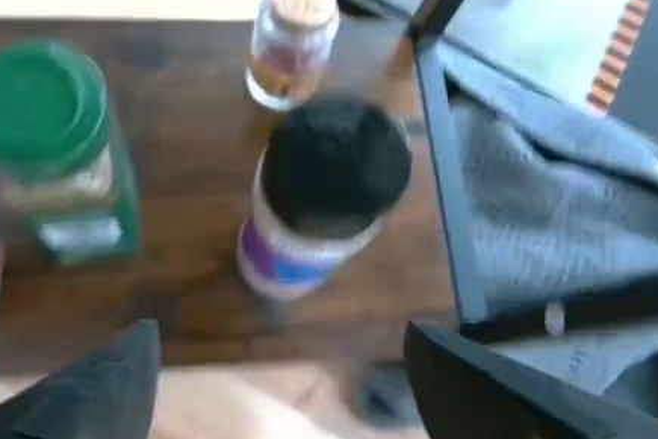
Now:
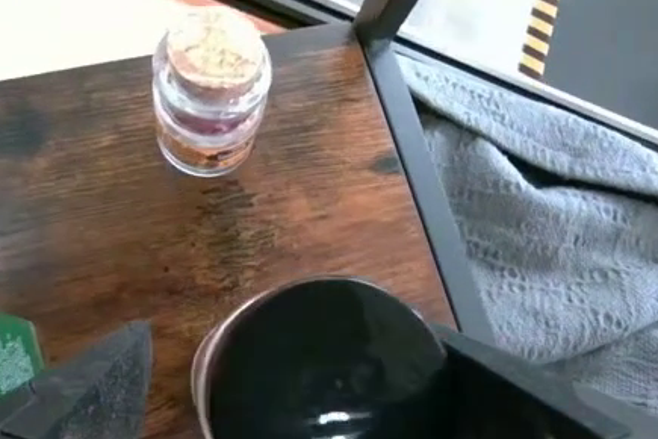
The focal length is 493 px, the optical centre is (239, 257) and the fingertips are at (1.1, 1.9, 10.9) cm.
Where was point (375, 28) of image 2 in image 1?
[425, 27]
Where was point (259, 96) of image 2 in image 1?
[327, 39]
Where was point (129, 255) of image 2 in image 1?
[211, 151]
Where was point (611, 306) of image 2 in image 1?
[591, 256]
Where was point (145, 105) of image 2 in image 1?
[243, 51]
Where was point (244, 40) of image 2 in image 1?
out of view
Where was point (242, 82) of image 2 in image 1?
[318, 24]
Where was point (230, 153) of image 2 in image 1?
[298, 85]
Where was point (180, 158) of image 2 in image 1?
[261, 85]
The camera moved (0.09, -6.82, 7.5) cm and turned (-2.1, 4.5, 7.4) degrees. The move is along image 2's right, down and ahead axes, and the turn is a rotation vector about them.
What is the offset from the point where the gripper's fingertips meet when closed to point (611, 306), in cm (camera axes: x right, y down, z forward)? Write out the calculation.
In image 1: (591, 256)
Lens distortion: small
With the camera's turn undone = (591, 256) rotated by (2.1, -4.5, -7.4) degrees = (532, 198)
Parallax in y = 198 - 306 = -108 px
Pixels from centre = 198 - 257 = -59 px
Depth = (focal length · move down - pixels from centre · move ahead) / parallax = (493 · (-6.82) - (-59) · 7.5) / (-108) = (-3362.26 - (-442.5)) / (-108) = -2919.76 / (-108) = 27.0 cm
Right of the camera ≈ 20.6 cm
Down from the camera ≈ 2.7 cm
Offset = (right, down, depth) - fingertips = (20.6, 2.7, 27.0) - (1.1, 1.9, 10.9) = (19.5, 0.8, 16.1) cm
Between the fingers? no
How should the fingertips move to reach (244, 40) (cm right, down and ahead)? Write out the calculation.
In image 1: out of view, so can't triangulate
Depth by eye ≈ 15.5 cm
Right of the camera = (x - centre x) · depth / focal length = (244 - 239) · 15.5 / 493 = 0.2 cm
Down from the camera = (y - centre y) · depth / focal length = (40 - 257) · 15.5 / 493 = -6.8 cm
Offset = (right, down, depth) - fingertips = (0.2, -6.8, 15.5) - (1.1, 1.9, 10.9) = (-0.9, -8.7, 4.6) cm
Between the fingers? no
